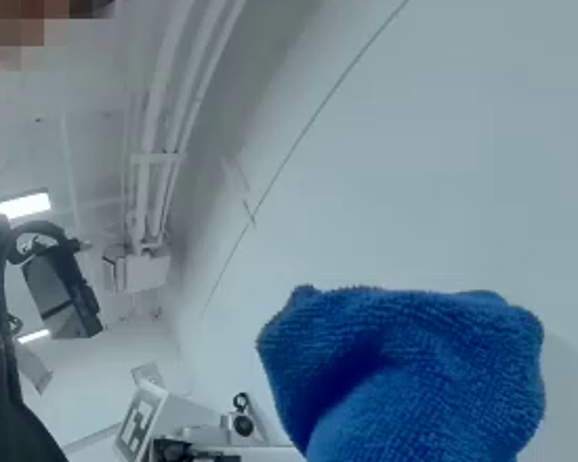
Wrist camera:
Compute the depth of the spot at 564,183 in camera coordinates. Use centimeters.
74.4
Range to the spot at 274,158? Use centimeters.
203.7
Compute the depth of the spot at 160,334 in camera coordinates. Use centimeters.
533.7
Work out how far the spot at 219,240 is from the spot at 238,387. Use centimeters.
163.3
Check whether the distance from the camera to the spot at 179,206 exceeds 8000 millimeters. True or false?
False.
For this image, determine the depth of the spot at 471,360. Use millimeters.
63
